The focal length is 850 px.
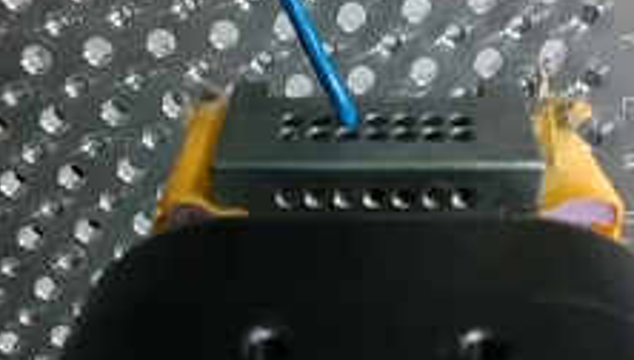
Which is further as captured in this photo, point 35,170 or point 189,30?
point 35,170

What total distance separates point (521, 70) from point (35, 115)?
157 mm

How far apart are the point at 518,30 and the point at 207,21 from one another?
9.6cm

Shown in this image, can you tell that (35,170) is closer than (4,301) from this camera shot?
Yes

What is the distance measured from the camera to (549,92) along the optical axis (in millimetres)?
268

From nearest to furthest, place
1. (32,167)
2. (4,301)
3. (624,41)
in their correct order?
(624,41) → (32,167) → (4,301)

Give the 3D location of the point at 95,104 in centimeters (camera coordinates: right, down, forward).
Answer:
(-7.1, -2.4, 27.9)

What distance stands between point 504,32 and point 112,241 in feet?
0.489

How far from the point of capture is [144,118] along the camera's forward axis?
280 mm

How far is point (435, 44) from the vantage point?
264 mm

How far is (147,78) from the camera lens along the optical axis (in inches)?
10.80

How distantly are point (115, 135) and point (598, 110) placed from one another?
156 millimetres

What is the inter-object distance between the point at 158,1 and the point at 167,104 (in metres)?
0.033

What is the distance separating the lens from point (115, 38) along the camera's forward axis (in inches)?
10.62

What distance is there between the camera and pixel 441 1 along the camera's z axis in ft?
0.849

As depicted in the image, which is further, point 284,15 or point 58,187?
point 58,187

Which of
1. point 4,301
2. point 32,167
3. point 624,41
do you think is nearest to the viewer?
point 624,41

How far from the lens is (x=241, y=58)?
10.61 inches

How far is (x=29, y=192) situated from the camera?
293 mm

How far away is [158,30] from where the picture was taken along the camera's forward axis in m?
0.268

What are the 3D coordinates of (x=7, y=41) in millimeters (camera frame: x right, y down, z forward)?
(-97, -43, 272)

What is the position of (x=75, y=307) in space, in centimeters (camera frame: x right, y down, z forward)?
(-8.6, 4.5, 31.0)

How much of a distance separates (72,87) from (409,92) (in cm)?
10.8
